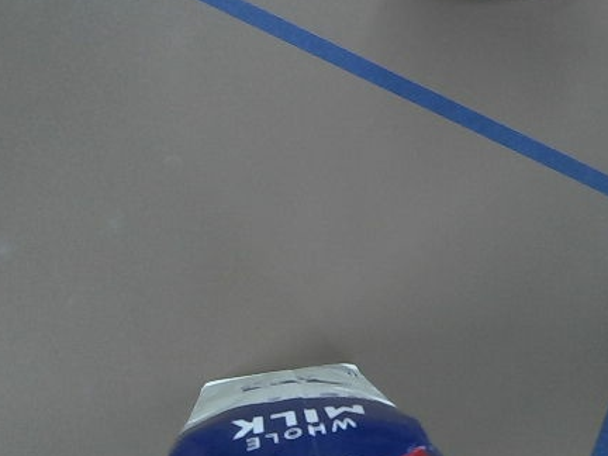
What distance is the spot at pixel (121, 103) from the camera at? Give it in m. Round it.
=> 0.32
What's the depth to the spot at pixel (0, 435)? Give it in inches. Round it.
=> 12
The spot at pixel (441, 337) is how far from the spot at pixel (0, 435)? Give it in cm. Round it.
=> 21
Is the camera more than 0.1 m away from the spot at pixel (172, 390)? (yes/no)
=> Yes
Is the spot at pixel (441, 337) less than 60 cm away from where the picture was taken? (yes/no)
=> Yes
